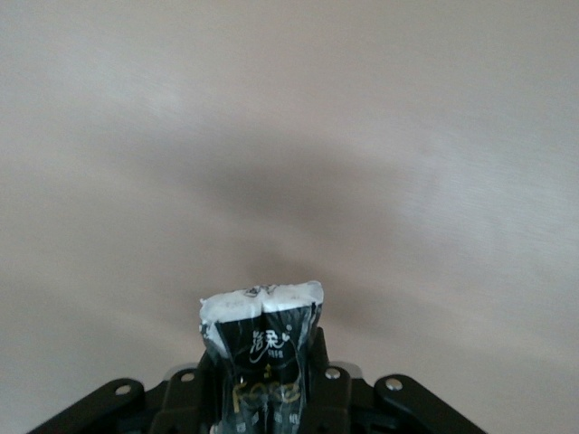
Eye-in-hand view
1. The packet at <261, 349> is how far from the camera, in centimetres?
The z-distance from the camera to the packet at <261, 349> is 12.8 cm.
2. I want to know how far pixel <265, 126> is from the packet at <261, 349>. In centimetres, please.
distance from pixel <265, 126> to the packet at <261, 349> is roughly 12.9 cm
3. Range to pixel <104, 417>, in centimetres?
The camera is separated from pixel <104, 417> by 9.6 cm.
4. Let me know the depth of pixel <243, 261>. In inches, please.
Seen from the camera, pixel <243, 261> lies at a depth of 8.6 in.
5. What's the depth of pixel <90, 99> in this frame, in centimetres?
The range from the camera to pixel <90, 99> is 23.0 cm.
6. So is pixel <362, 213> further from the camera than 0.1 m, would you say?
yes
